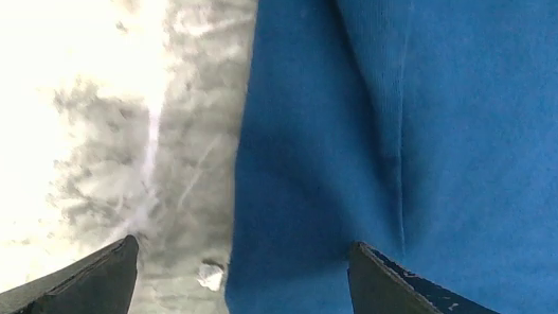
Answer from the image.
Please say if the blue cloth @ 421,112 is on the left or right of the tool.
Right.

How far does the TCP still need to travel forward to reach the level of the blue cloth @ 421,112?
36 millimeters.

